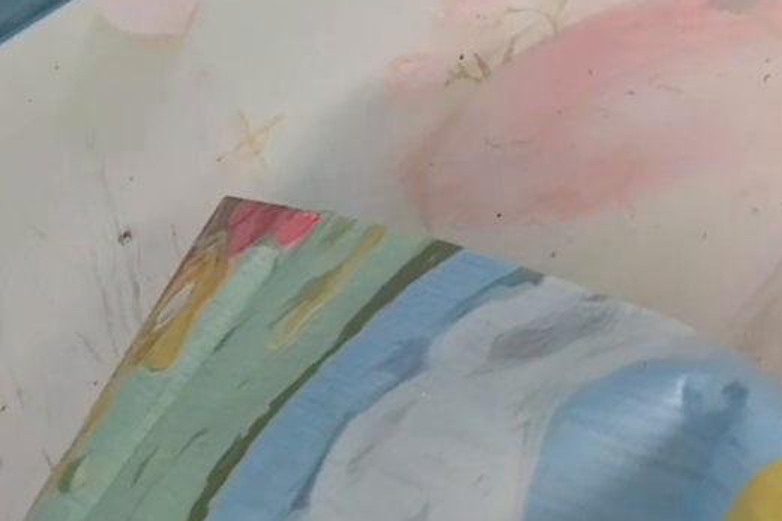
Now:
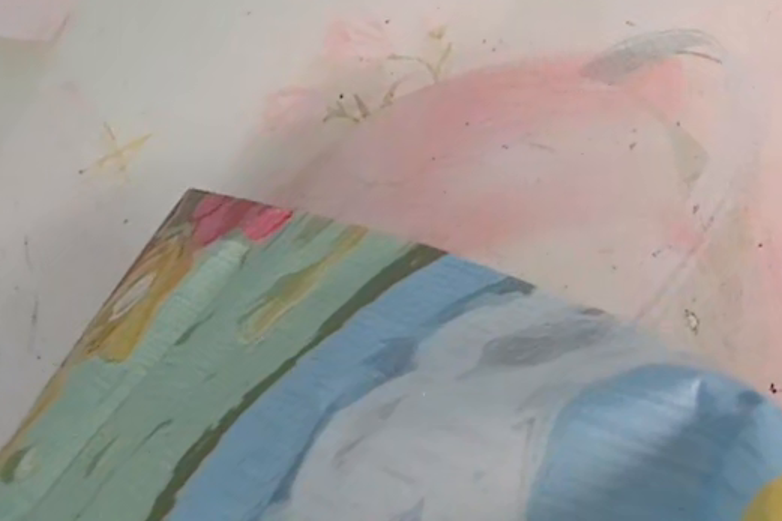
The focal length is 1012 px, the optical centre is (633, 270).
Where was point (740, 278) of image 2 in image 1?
out of view
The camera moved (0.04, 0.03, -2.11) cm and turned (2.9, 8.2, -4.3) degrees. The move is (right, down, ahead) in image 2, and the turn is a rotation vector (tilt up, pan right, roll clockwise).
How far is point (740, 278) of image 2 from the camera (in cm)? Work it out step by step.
Same point in image 1: out of view, so can't triangulate
Depth by eye ≈ 36.1 cm
